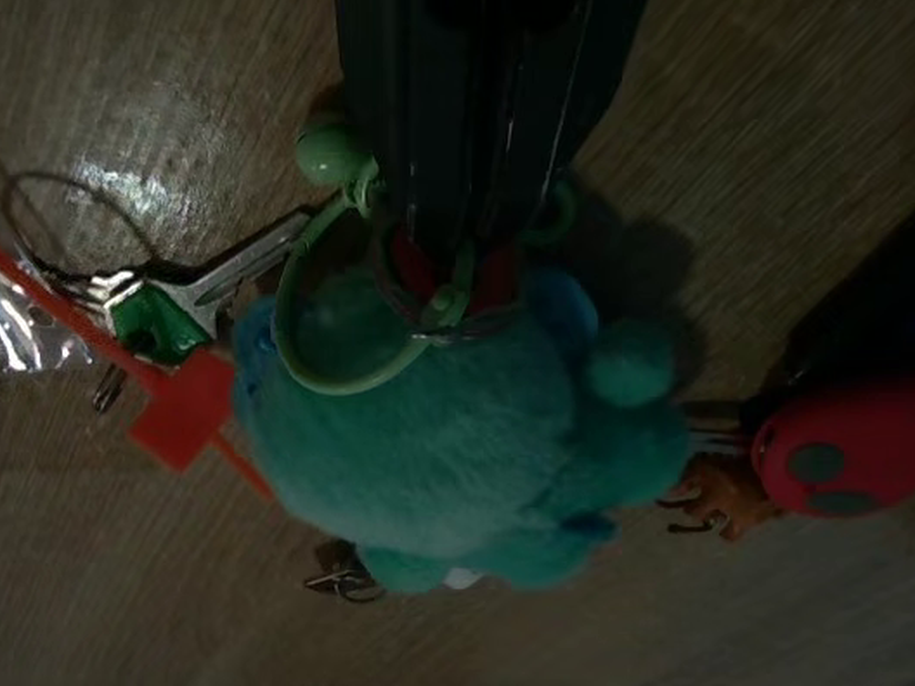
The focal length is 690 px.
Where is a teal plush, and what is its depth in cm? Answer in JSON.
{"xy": [487, 461], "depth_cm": 12.7}
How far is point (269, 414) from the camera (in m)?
0.147
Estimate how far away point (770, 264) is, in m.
0.162
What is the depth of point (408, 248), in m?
0.111
